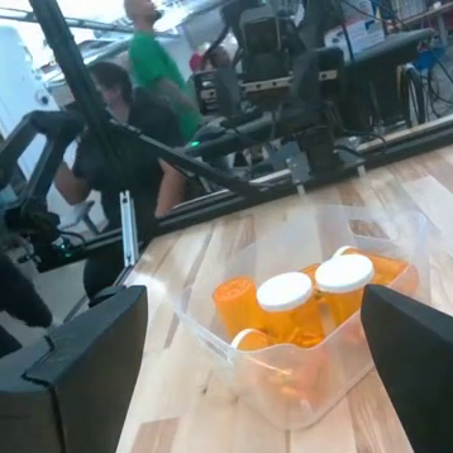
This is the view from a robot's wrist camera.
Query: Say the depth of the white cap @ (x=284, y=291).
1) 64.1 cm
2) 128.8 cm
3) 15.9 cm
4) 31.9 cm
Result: 4
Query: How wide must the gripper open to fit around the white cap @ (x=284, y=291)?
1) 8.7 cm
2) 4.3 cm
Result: 2
